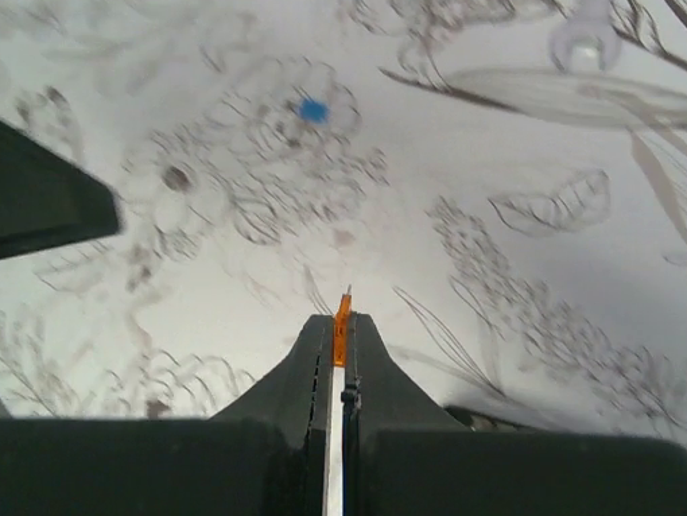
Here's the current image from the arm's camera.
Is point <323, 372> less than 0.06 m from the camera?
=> No
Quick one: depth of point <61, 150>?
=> 0.398 m, roughly.
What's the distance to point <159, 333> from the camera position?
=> That's 0.335 m.
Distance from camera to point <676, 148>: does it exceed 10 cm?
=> Yes
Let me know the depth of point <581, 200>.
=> 0.299 m or so.
